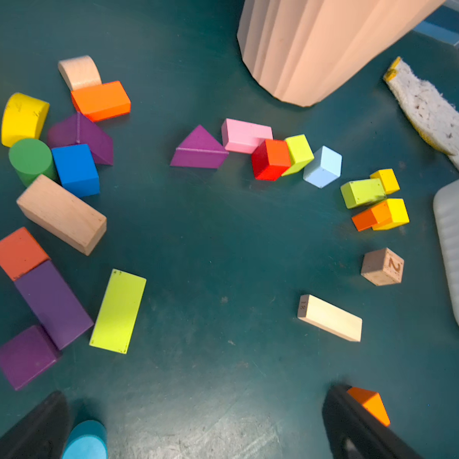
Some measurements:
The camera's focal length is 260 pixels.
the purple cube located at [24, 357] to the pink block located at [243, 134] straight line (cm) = 28.0
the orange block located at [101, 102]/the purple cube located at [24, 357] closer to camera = purple cube
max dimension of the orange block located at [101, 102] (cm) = 5.1
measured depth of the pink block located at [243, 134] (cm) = 29.0
